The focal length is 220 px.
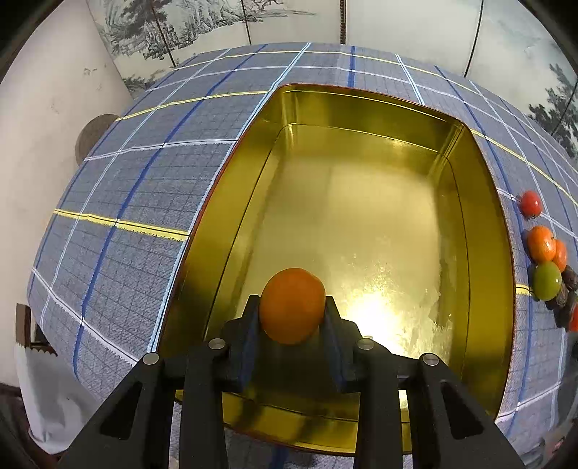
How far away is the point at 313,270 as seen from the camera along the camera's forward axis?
13.9cm

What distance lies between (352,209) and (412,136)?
102 millimetres

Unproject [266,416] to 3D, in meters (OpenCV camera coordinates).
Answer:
(-0.014, 0.102, 0.102)

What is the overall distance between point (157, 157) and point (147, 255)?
125 mm

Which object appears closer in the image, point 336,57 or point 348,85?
point 348,85

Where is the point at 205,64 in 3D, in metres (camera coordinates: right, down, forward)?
(-0.192, -0.409, 0.350)

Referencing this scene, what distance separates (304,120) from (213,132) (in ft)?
0.341

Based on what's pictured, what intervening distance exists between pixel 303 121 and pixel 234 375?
0.196 metres

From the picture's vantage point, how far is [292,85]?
148 mm

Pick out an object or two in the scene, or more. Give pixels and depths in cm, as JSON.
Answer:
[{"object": "mandarin", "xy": [292, 305], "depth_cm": 9.8}, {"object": "gold tin", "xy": [361, 108], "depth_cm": 15.5}]

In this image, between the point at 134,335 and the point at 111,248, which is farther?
the point at 111,248

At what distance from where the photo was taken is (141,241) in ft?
0.531

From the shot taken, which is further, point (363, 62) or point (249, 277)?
point (363, 62)

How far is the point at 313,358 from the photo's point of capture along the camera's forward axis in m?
0.116

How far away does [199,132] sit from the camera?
0.216 m

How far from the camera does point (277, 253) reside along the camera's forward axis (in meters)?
0.146

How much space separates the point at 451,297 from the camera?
12.2cm

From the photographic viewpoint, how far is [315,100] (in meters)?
0.157
